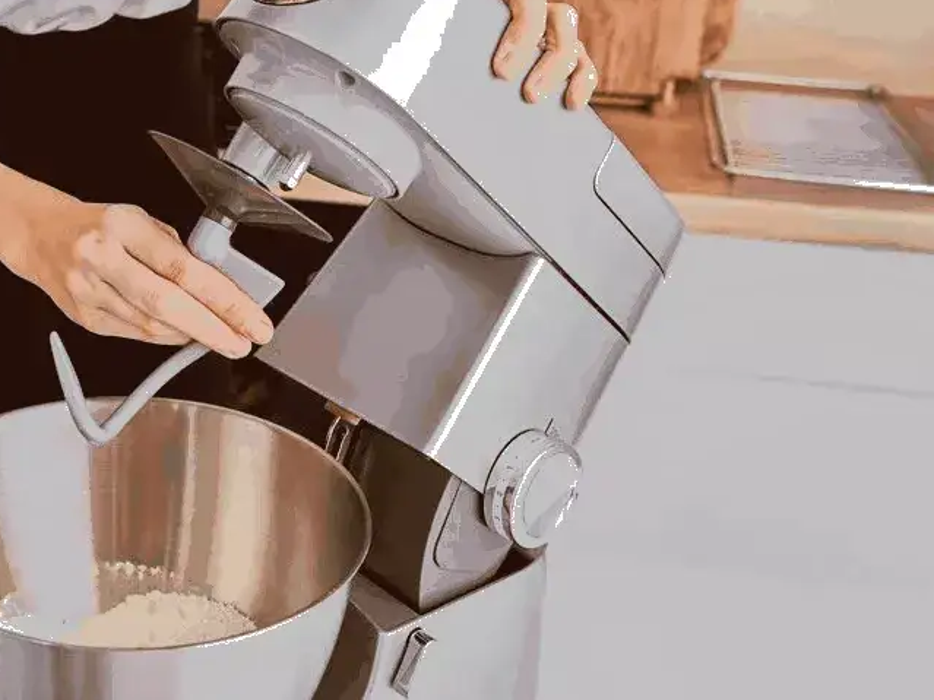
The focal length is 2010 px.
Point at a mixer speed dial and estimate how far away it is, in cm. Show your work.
Pixel: (532, 488)
Edge pixels: (512, 539), (553, 437)
Size in pixels = sqrt((553 - 512)^2 + (539 - 437)^2) = 110 px
Physical size: about 5.5 cm
Distance = focal length * physical size / size in pixels = 2010 * 5.5 / 110 = 100.5 cm
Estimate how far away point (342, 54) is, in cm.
89.2
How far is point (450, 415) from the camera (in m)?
0.98
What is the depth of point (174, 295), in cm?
97.6
